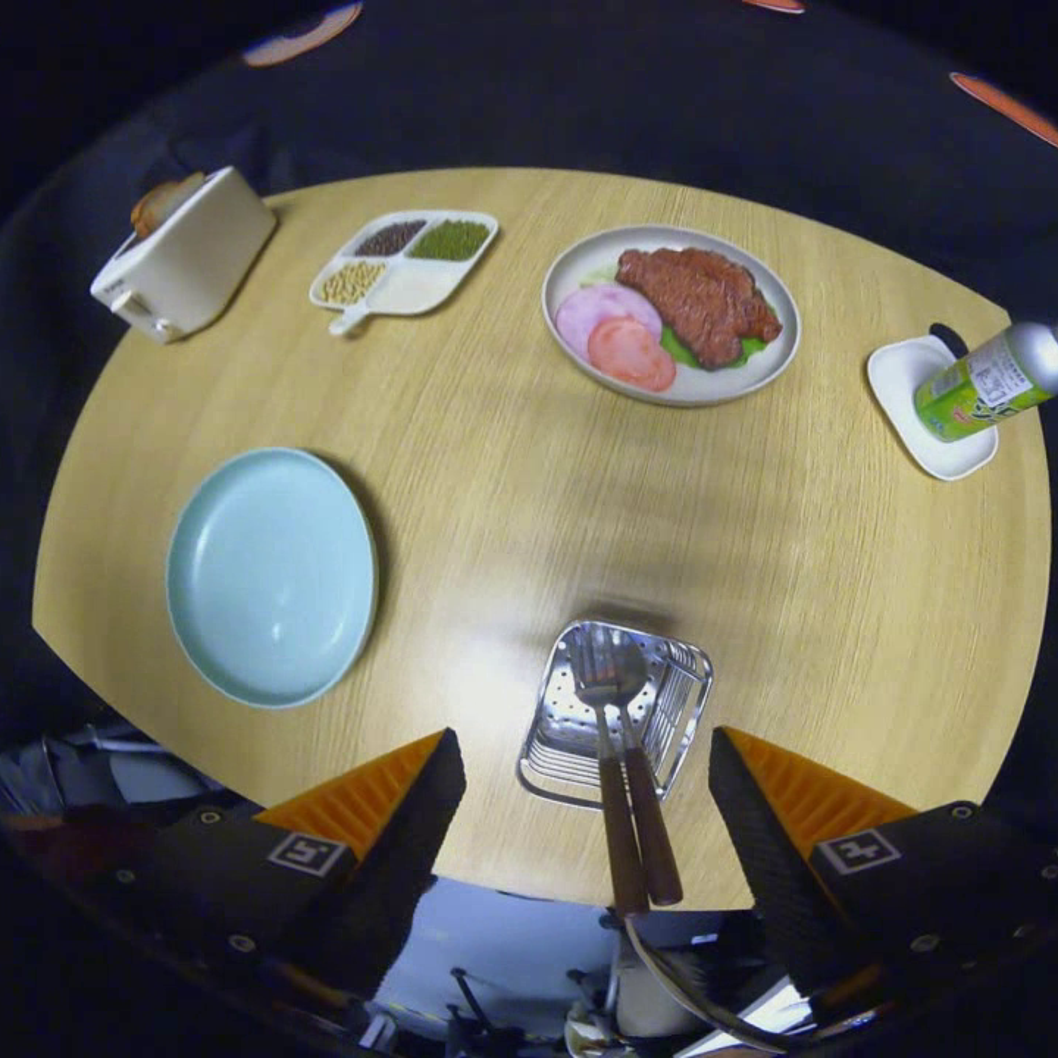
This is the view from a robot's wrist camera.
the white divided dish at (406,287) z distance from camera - 0.328 m
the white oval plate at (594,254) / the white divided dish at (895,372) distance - 0.277 m
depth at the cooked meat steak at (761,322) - 0.308 m
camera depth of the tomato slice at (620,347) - 0.314 m
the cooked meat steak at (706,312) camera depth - 0.304 m
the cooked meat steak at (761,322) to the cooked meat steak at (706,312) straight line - 0.045 m
